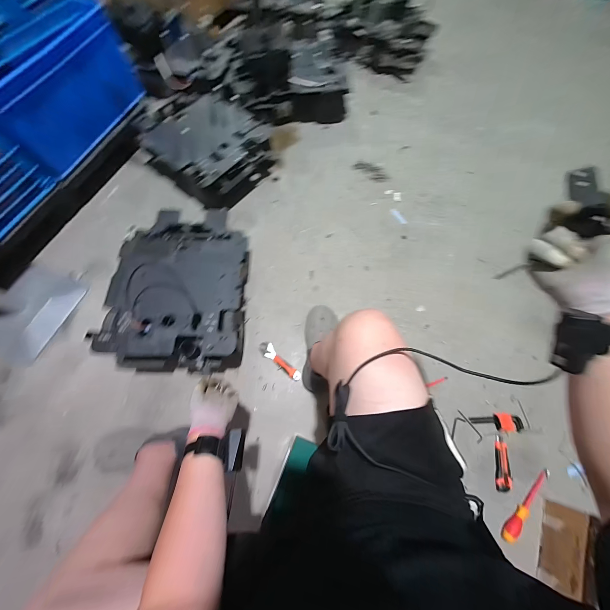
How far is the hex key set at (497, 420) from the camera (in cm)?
89.9
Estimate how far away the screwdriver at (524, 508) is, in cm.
80.0
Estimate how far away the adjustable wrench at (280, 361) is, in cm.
92.8
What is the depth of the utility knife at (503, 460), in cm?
84.5
